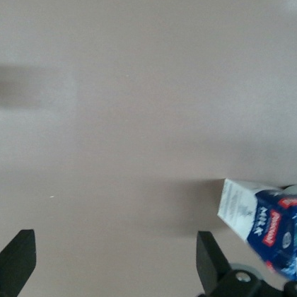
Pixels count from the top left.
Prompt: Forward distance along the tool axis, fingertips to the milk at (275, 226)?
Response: Ignoring sideways offset, the milk at (275, 226) is ahead of the fingertips along the gripper's axis by 0.176 m.

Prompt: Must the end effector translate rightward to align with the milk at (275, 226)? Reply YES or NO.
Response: YES

